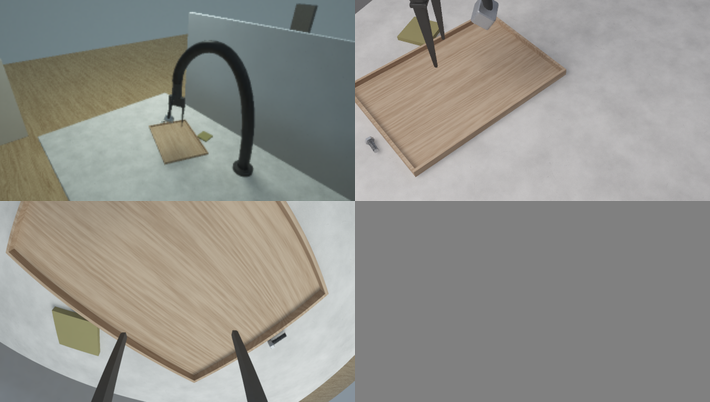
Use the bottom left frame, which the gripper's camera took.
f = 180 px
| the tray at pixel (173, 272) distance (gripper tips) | 7.9 cm |
